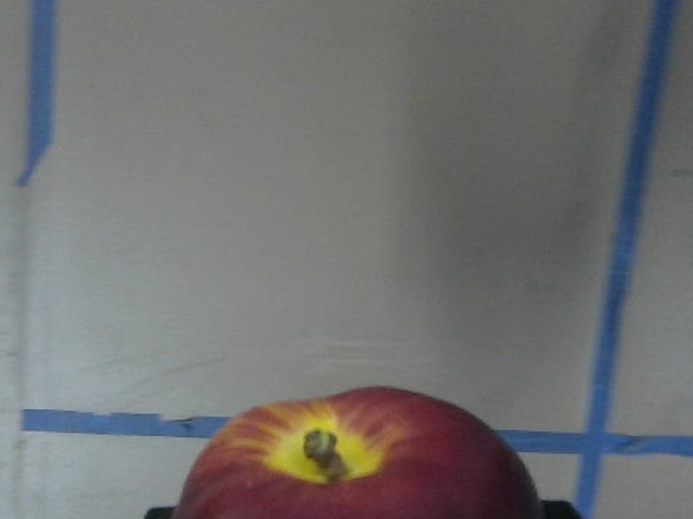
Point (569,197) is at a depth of 29 cm.
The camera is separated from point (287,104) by 27 cm.
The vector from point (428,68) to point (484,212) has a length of 6 cm.
